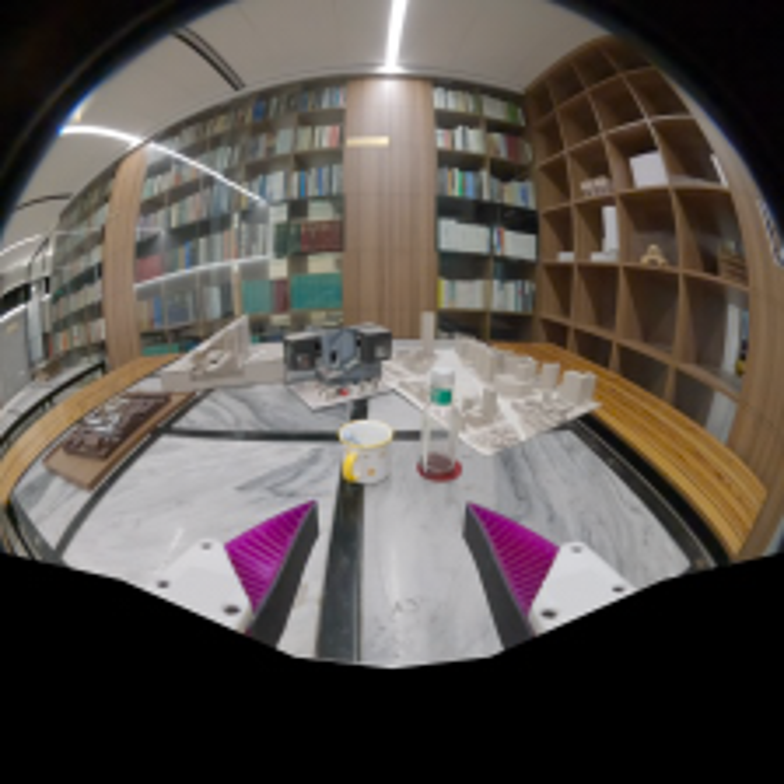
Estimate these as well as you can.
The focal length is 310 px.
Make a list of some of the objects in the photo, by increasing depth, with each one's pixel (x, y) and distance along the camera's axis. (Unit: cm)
white yellow mug: [362, 442]; 51.2 cm
clear glass bottle: [439, 435]; 53.3 cm
white architectural model: [505, 400]; 91.6 cm
white architectural model: [229, 358]; 103.2 cm
white box: [610, 222]; 132.2 cm
wooden bookshelf: [218, 187]; 193.3 cm
wooden bookshelf: [484, 145]; 194.1 cm

